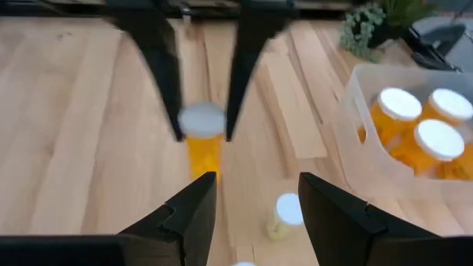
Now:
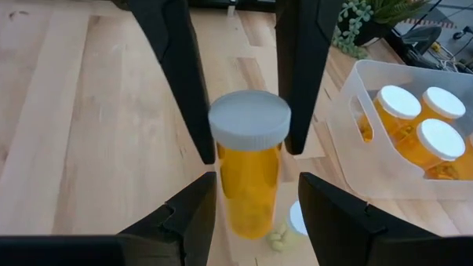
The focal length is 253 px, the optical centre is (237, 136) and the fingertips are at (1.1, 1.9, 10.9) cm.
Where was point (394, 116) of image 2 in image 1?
[393, 118]
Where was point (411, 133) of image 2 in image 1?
[409, 135]
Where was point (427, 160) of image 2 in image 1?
[423, 161]
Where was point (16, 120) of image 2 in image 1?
[61, 122]
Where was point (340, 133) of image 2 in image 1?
[342, 135]
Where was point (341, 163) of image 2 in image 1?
[343, 163]
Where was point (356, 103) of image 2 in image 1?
[354, 105]
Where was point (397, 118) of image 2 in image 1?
[396, 119]
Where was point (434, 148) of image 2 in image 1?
[430, 149]
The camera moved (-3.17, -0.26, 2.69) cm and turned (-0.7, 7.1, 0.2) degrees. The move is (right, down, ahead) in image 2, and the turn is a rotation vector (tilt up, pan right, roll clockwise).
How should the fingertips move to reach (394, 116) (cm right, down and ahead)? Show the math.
In image 1: (393, 118)
Lens distortion: small
With the camera's turn undone = (393, 118) rotated by (0.7, -7.1, -0.2) degrees = (353, 116)
Disparity in x = 353 − 394 = -41 px
Pixels from centre = 353 − 237 = 116 px
Depth = (focal length × move right − pixels from centre × move ahead) / disparity = (253 × (-3.17) − 116 × 2.69) / (-41) = (-802.01 − 312.04) / (-41) = -1114.05 / (-41) = 27.2 cm
Right of the camera ≈ 17.1 cm
Down from the camera ≈ -2.2 cm
Offset = (right, down, depth) − fingertips = (17.1, -2.2, 27.2) − (1.1, 1.9, 10.9) = (16.0, -4.1, 16.3) cm
If I closed now, would that point be between the fingertips? no
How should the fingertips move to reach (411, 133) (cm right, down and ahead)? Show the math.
In image 1: (409, 135)
Lens distortion: small
With the camera's turn undone = (409, 135) rotated by (0.7, -7.1, -0.2) degrees = (367, 132)
Disparity in x = 367 − 411 = -44 px
Pixels from centre = 367 − 237 = 130 px
Depth = (focal length × move right − pixels from centre × move ahead) / disparity = (253 × (-3.17) − 130 × 2.69) / (-44) = (-802.01 − 349.7) / (-44) = -1151.71 / (-44) = 26.2 cm
Right of the camera ≈ 18.3 cm
Down from the camera ≈ -0.3 cm
Offset = (right, down, depth) − fingertips = (18.3, -0.3, 26.2) − (1.1, 1.9, 10.9) = (17.2, -2.2, 15.3) cm
If I closed now, would that point be between the fingertips? no
